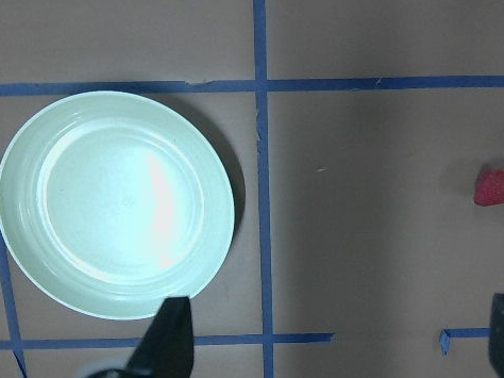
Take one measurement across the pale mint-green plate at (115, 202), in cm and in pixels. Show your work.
Real span ≈ 19.8 cm
Edge pixels: (10, 251), (217, 156)
Span in pixels = √((217 - 10)² + (251 - 156)²) = 228 px
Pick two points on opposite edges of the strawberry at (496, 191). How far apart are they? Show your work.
Real span ≈ 3.0 cm
Edge pixels: (496, 169), (496, 204)
Span in pixels = 204 - 169 = 35 px
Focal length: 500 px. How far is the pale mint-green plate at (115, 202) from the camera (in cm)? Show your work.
Distance from the camera = focal length × real span / span in pixels = 500 × 19.8 / 228 = 43.4 cm
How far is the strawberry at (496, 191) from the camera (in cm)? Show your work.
Distance from the camera = focal length × real span / span in pixels = 500 × 3.0 / 35 = 42.9 cm
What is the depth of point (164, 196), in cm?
43.9
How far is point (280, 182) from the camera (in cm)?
44.4
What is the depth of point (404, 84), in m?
0.43
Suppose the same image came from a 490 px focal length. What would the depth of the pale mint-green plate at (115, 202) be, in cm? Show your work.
Distance from the camera = focal length × real span / span in pixels = 490 × 19.8 / 228 = 42.6 cm
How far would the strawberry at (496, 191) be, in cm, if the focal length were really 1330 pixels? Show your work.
Distance from the camera = focal length × real span / span in pixels = 1330 × 3.0 / 35 = 114.0 cm
